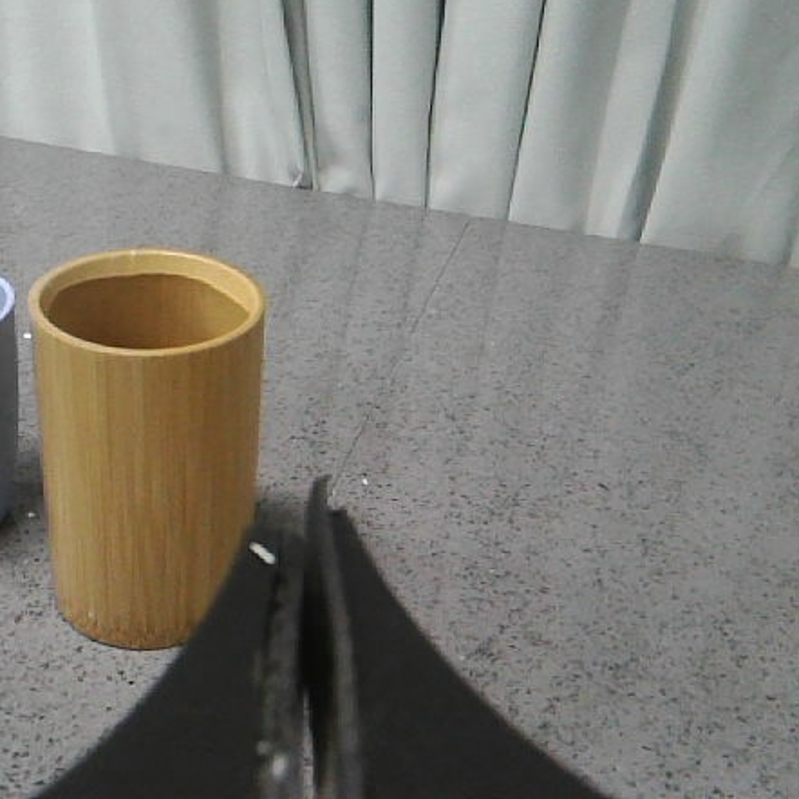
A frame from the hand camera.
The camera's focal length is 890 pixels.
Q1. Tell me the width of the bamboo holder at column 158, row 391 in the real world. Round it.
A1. 8 cm

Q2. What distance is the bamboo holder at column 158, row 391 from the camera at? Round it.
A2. 28 cm

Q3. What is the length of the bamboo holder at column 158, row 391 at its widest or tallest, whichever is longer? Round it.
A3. 15 cm

